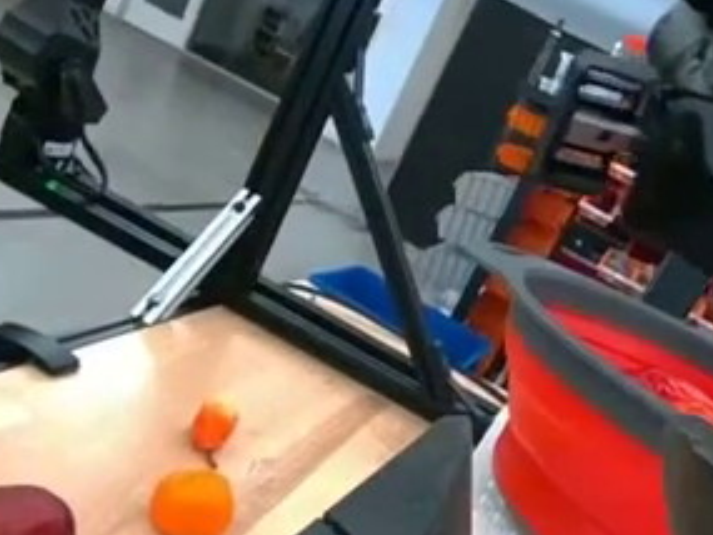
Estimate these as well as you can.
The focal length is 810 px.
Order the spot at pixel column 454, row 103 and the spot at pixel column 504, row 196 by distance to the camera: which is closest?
The spot at pixel column 504, row 196

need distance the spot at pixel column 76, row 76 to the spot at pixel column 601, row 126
0.59 m

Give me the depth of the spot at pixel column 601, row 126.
0.31 m

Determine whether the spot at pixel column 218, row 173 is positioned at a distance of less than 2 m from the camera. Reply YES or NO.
NO

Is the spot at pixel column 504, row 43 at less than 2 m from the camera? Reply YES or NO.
NO

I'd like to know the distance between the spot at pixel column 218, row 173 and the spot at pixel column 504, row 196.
1.78 m

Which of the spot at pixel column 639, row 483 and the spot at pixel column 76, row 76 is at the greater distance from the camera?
The spot at pixel column 76, row 76

